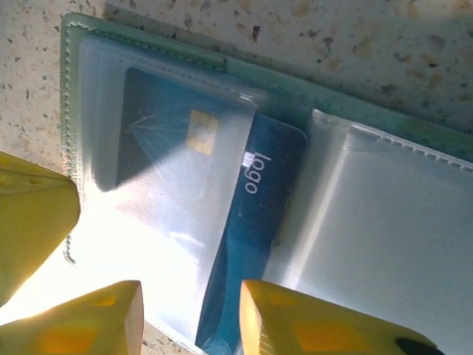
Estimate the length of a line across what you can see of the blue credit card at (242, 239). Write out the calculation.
Real size ≈ 1.3 cm
Opposite edges: (224, 234), (271, 247)
Size in the image = √((271 − 224)² + (247 − 234)²) = 49 px
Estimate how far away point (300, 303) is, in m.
0.076
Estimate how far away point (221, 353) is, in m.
0.125
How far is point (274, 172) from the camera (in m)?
0.094
